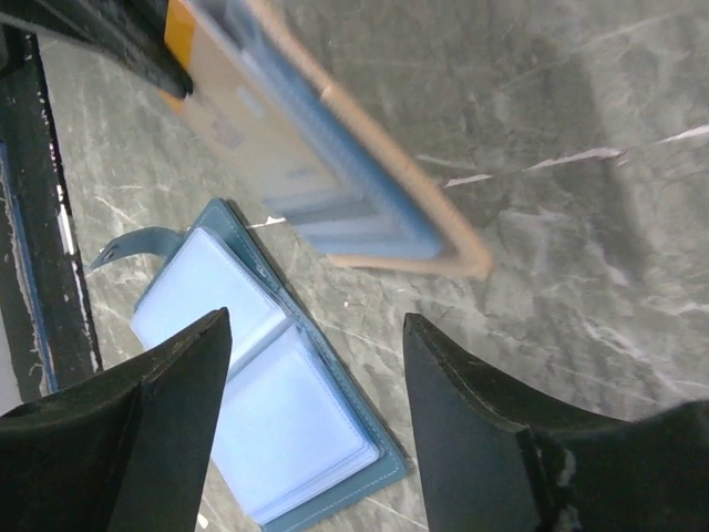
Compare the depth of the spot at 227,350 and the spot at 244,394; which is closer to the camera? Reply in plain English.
The spot at 227,350.
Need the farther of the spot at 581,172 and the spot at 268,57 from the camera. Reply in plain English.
It would be the spot at 581,172.
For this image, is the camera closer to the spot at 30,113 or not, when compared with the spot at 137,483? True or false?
False.
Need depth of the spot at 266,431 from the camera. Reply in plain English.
The spot at 266,431 sits about 23.8 cm away.
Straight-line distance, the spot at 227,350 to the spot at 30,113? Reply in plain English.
The distance is about 29.0 cm.
